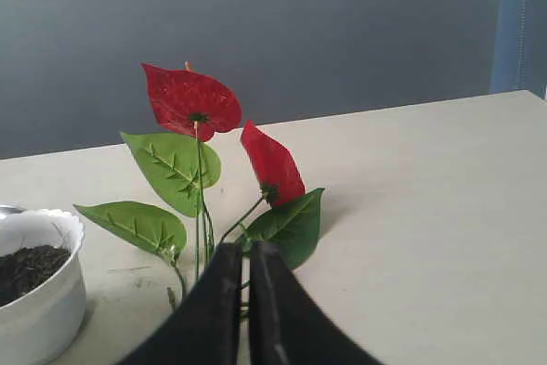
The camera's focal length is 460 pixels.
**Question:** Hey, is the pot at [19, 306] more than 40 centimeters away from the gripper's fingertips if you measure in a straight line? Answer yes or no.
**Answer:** No

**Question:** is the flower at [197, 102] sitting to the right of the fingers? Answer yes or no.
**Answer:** No

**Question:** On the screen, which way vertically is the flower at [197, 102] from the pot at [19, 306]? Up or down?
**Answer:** Up

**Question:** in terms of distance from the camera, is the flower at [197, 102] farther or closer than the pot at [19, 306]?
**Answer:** Farther

